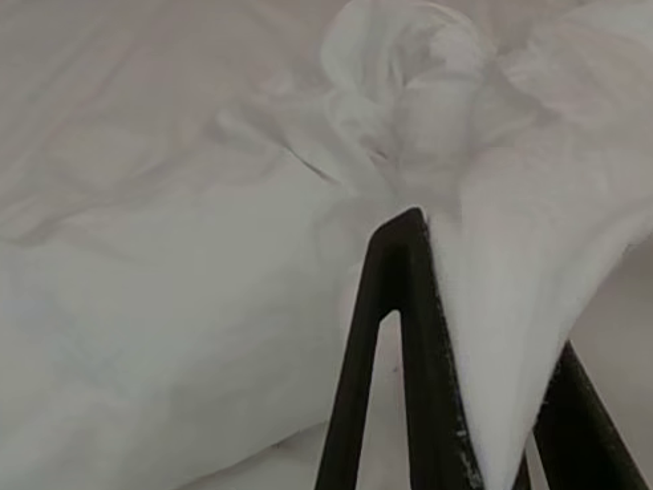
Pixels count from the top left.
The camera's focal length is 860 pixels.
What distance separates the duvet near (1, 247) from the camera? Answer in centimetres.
62.2

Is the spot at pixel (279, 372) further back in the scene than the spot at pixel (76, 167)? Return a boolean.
False

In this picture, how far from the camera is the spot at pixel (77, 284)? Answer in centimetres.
60.0

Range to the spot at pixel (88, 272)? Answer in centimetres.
60.7

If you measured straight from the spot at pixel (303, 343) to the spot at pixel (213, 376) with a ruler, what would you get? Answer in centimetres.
7.0

